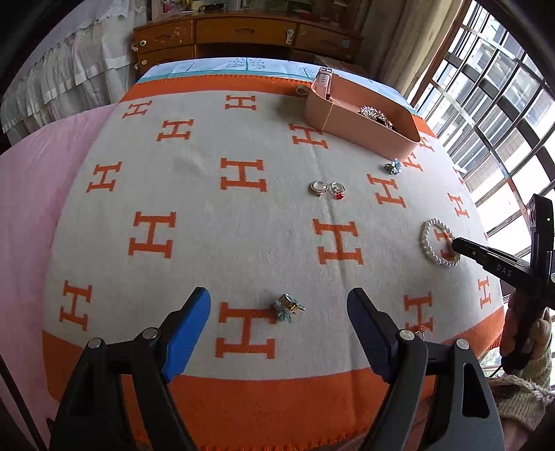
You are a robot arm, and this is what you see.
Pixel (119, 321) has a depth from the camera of 13 centimeters.
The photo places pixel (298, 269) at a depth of 18 centimeters.
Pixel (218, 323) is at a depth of 15 centimeters.
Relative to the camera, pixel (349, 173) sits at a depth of 24 centimeters.
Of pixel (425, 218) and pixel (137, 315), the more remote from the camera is pixel (425, 218).
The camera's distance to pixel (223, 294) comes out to 16 centimeters.
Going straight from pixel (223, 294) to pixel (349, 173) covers 19 centimeters.
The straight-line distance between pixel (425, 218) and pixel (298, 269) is 19 centimeters.
